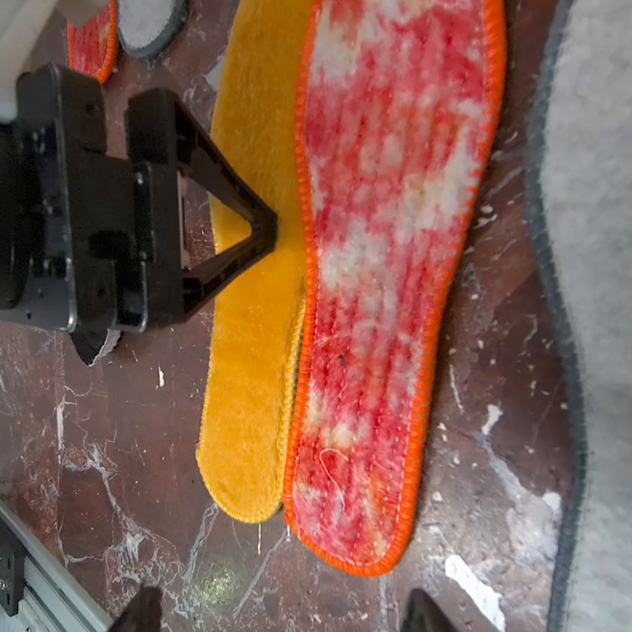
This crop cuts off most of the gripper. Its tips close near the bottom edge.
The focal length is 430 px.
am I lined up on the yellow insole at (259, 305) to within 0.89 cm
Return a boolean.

False

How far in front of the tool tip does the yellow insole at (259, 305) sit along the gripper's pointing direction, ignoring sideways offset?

Approximately 5.0 in

